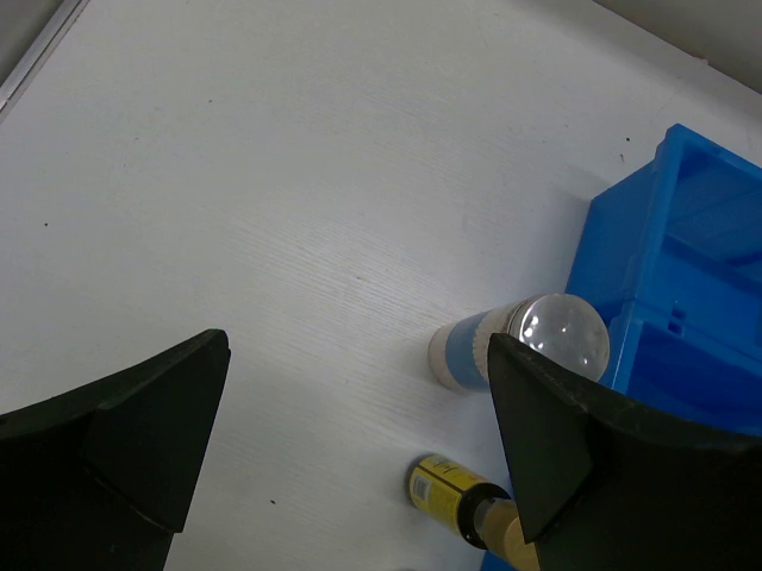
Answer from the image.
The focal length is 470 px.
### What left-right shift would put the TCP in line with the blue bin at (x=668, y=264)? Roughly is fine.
30 cm right.

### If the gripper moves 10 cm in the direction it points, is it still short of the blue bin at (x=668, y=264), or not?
Yes.

